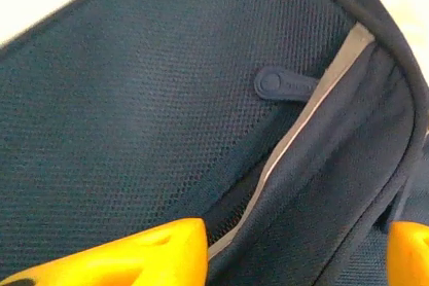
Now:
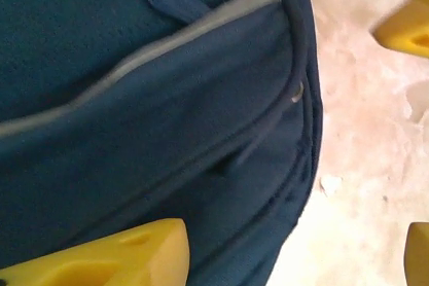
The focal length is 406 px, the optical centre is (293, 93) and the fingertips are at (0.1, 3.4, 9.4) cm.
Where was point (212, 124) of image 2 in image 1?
[355, 191]
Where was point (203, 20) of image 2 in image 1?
[313, 93]
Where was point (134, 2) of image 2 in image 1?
[248, 101]
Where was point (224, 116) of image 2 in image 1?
[364, 178]
